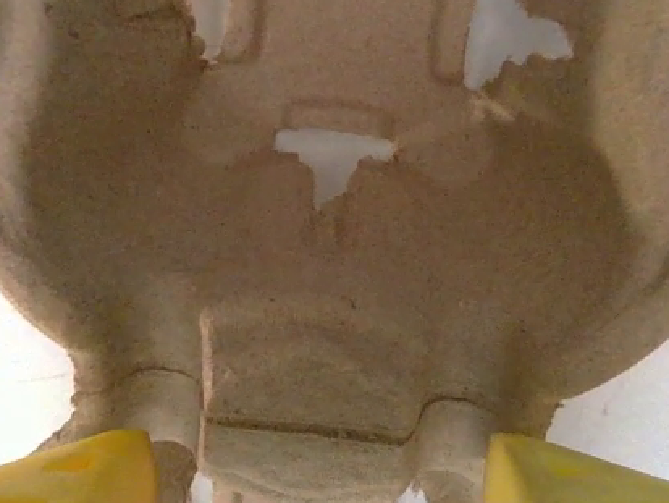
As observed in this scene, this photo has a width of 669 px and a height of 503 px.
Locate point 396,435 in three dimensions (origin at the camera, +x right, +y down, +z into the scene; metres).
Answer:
(0.008, 0.025, 0.088)

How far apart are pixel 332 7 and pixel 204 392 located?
0.068m

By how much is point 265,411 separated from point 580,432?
8.6 centimetres

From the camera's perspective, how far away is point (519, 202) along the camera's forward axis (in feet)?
0.324

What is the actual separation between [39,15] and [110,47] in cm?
1.2

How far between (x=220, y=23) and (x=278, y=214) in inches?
1.46

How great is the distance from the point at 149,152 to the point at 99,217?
0.051 ft

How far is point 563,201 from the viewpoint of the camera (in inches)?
3.59

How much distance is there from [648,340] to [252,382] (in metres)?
0.052

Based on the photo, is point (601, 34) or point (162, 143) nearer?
point (601, 34)

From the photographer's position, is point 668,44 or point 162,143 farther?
point 162,143

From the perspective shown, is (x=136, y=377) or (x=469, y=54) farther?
(x=469, y=54)

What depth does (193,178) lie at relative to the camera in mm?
105

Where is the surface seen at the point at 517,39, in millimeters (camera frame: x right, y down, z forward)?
(32, -37, 111)

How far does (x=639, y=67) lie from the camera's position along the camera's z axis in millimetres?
76

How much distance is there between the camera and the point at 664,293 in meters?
0.081

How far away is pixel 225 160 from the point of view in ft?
0.366

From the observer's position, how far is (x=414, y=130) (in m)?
0.116

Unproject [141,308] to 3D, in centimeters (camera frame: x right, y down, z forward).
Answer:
(-2.8, 0.8, 9.0)

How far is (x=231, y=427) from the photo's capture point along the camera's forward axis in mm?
88

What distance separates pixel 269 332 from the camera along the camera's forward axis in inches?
3.39
